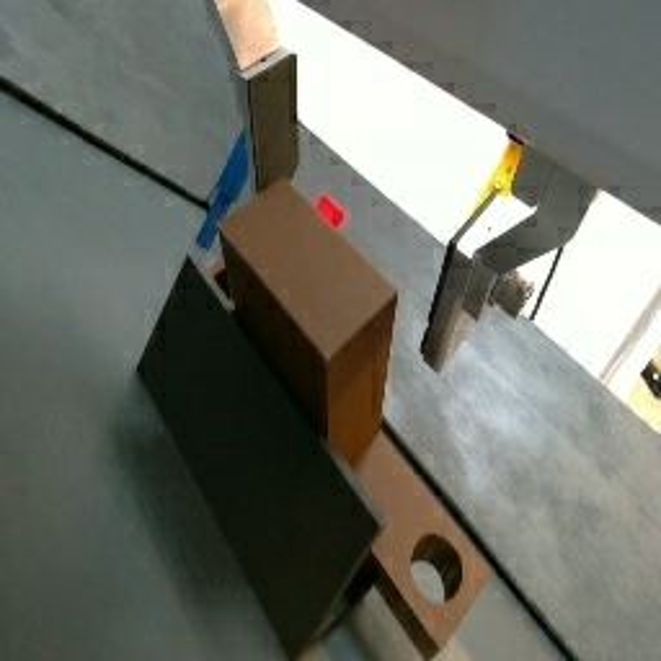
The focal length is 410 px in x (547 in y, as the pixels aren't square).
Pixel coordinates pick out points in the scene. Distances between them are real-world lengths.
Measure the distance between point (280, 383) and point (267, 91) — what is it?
0.077 meters

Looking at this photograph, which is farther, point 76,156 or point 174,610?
point 76,156

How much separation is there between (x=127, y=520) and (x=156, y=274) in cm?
17.6

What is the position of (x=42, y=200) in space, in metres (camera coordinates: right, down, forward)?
(-0.172, -0.061, 0.245)

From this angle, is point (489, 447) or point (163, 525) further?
point (489, 447)

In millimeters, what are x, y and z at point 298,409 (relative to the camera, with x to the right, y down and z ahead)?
(-9, 20, 143)

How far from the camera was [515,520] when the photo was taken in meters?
0.327

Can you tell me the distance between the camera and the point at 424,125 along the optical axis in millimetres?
753

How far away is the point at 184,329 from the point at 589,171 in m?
0.154

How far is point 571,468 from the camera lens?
0.351 metres

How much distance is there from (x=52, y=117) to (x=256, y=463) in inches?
14.04

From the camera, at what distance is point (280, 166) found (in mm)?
156

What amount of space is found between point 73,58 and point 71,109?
0.037 metres

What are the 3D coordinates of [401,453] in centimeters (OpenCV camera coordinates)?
(7.1, 8.1, 36.3)

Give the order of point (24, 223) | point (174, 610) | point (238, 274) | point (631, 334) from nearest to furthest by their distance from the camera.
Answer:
point (174, 610)
point (238, 274)
point (24, 223)
point (631, 334)

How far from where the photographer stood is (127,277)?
0.813ft

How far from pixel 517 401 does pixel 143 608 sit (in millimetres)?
359

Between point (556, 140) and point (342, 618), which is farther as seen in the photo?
point (342, 618)

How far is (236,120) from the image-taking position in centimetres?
55.9

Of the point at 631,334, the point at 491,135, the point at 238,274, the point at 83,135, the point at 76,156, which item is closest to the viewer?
the point at 238,274

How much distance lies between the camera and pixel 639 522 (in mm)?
329

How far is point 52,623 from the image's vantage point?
0.317 ft

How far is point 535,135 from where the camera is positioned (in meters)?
0.062
